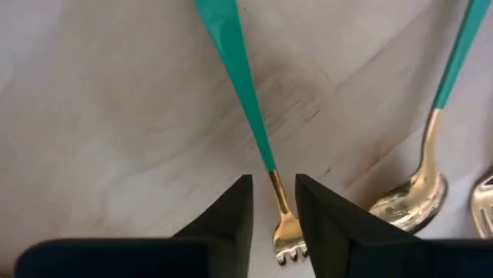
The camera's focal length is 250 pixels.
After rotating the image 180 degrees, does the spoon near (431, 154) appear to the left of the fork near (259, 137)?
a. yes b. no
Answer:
a
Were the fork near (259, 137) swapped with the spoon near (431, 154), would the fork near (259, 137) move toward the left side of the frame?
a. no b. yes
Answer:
a
